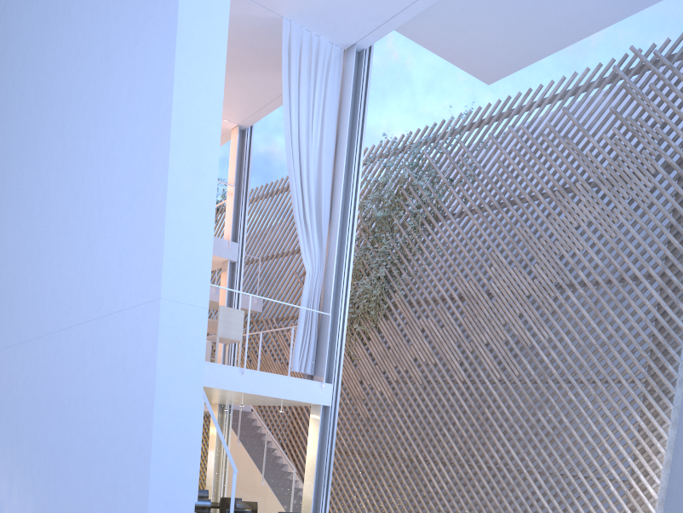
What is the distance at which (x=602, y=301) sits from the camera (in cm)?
581

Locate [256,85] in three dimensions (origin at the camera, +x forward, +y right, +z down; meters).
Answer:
(6.75, -0.67, -1.25)

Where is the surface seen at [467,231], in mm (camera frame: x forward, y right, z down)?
(7220, 1189, -218)

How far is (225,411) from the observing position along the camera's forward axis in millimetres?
6876

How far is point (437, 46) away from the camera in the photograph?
6.30 m

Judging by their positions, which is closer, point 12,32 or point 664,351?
point 664,351

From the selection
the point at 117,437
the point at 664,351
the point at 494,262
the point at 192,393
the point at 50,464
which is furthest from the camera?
the point at 494,262

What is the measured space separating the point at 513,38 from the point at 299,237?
2.09 m

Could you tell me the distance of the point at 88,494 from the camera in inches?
130

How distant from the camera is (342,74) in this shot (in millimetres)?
6042

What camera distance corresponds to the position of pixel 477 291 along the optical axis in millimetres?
6835

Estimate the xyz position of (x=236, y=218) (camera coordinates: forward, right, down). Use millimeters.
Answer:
(7389, -987, -309)

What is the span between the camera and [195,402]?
9.27 feet

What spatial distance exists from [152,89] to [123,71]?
1.39 ft

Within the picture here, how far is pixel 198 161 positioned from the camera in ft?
9.92

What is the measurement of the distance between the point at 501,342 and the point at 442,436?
1.04 meters

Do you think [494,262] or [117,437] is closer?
[117,437]

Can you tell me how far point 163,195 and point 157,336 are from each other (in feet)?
1.68

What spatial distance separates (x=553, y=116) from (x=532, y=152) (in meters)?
0.32

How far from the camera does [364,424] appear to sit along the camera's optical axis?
7.62m

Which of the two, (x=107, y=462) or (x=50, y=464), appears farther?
(x=50, y=464)

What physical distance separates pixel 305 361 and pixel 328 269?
0.69 m

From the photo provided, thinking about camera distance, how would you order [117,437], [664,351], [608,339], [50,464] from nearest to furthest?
[117,437]
[50,464]
[664,351]
[608,339]
